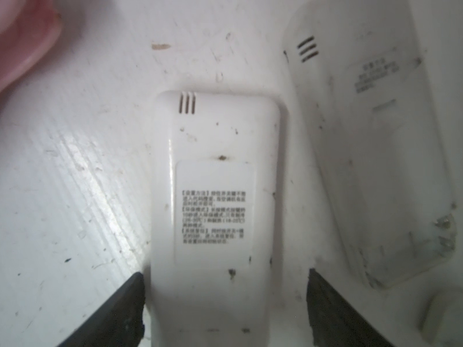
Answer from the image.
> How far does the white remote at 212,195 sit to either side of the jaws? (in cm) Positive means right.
-0.5
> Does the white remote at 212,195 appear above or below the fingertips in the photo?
above
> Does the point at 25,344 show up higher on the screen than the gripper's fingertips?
no
